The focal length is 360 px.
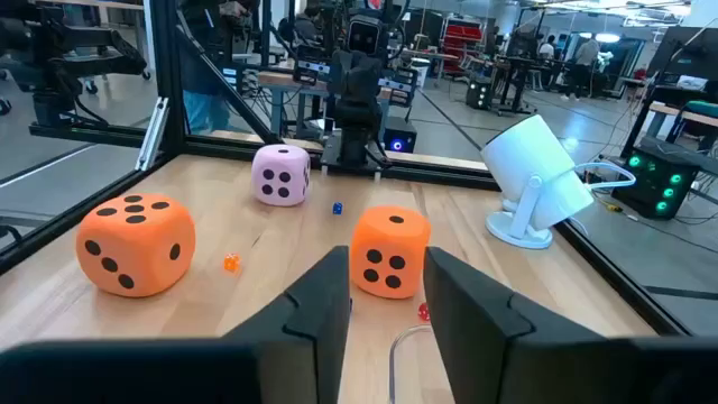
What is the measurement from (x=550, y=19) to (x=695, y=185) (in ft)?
9.737

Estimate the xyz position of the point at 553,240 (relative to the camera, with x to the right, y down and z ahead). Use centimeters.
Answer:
(31.8, 6.8, 58.8)

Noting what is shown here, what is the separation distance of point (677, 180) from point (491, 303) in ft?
12.250

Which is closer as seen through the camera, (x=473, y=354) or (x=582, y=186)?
(x=473, y=354)

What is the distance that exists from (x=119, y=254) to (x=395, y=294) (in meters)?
0.278

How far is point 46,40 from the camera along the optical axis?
64.9cm

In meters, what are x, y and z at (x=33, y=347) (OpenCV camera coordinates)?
(-0.030, 0.014, 0.034)

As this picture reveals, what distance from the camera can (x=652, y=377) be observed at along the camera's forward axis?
0.118 ft

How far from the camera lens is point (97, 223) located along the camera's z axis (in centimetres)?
33.3

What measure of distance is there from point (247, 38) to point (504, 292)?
2.198m

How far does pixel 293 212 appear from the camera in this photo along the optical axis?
569 mm

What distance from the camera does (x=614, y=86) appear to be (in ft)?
16.568

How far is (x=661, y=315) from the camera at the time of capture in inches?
16.56

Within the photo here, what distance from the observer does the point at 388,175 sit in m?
0.751

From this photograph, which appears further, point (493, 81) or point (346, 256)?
point (493, 81)

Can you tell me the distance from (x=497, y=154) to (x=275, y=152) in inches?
13.33

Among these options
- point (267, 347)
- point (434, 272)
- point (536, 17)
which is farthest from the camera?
point (536, 17)

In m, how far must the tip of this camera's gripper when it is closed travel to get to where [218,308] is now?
0.311

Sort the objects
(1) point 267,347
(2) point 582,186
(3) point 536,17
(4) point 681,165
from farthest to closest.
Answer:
(3) point 536,17 > (4) point 681,165 > (2) point 582,186 > (1) point 267,347

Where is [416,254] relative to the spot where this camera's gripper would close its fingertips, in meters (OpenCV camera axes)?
(0.053, 0.041, 0.282)

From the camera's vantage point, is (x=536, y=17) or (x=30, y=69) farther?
(x=536, y=17)

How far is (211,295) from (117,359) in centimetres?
38.1

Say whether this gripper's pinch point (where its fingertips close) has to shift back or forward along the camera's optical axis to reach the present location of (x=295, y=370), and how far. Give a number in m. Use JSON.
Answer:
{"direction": "back", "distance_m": 0.065}

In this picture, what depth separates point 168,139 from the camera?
2.343 ft

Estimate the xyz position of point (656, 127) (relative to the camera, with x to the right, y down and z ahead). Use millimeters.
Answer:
(2732, -651, 3298)

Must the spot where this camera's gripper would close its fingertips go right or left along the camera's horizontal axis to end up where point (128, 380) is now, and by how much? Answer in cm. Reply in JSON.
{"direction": "left", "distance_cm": 3.3}

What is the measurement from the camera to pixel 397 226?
0.400 meters
